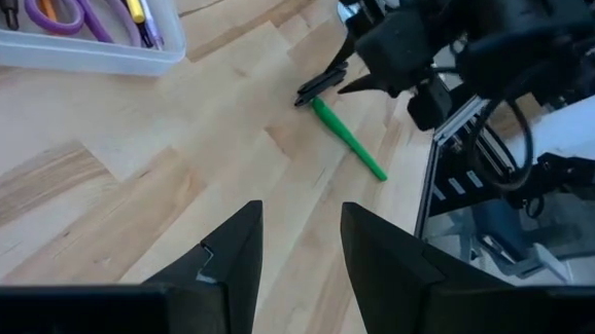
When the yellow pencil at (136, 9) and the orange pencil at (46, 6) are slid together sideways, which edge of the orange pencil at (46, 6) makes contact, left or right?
right
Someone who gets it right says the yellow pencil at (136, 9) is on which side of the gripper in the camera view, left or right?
left
